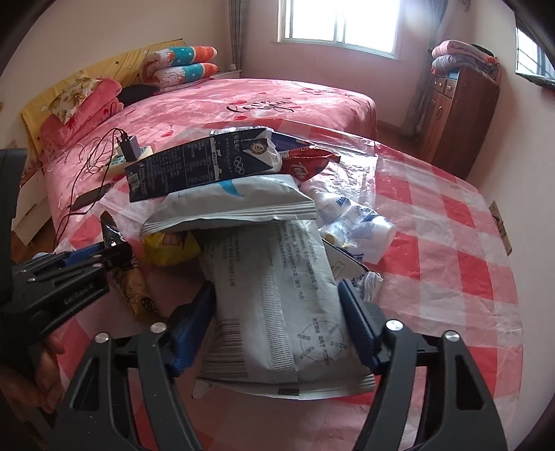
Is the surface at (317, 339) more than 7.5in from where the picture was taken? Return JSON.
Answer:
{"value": false}
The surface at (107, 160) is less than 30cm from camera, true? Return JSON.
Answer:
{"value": false}
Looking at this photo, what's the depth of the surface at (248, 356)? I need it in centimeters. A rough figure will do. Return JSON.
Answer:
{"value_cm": 8}
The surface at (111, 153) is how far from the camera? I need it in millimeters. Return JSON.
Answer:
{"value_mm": 594}
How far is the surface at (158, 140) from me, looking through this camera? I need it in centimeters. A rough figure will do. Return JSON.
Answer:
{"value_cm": 61}
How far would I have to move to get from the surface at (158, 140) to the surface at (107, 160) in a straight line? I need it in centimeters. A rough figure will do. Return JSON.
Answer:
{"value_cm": 21}
